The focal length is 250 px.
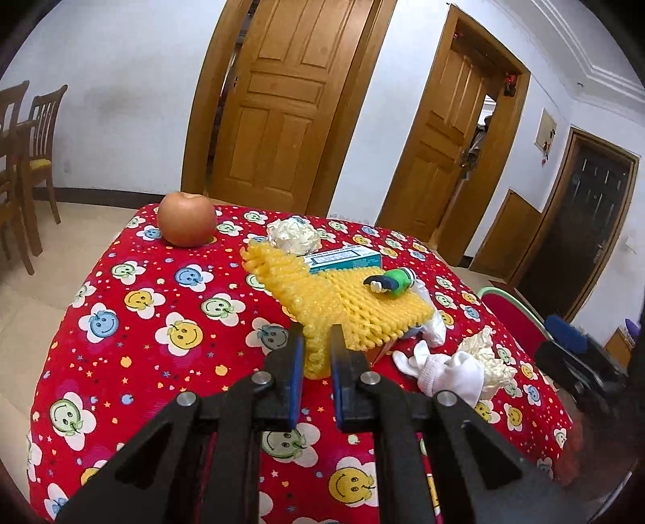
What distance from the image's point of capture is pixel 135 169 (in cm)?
120.2

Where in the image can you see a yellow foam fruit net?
(342,298)

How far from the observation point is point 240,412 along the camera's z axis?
60 mm

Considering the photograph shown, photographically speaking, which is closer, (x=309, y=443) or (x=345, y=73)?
(x=309, y=443)

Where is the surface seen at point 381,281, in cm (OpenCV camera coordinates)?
(4.7, 1.1, 18.1)

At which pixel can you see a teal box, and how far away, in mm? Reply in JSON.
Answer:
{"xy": [342, 258], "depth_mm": 250}

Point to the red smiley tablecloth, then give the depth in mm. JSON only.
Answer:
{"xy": [141, 322], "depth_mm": 156}

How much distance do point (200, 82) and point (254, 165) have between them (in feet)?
2.463

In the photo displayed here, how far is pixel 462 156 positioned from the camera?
187.2 centimetres

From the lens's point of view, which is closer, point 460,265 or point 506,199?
point 506,199

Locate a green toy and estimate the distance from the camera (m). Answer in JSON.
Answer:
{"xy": [393, 282], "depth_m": 0.180}

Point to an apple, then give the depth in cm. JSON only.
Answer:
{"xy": [186, 217], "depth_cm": 24.1}

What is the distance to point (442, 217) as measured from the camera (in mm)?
2262

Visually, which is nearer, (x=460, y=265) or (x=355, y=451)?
(x=355, y=451)

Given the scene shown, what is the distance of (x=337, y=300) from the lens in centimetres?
14.6

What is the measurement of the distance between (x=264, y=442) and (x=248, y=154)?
1809 mm

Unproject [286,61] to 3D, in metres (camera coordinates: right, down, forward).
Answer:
(-0.228, -1.393, 1.241)

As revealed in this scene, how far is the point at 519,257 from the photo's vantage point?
209.7 centimetres

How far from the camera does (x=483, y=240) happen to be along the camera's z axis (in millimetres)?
1949

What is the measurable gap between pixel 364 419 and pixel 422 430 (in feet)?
0.069

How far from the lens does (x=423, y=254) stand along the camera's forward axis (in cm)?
45.8

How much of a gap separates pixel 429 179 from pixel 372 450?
217.7 cm
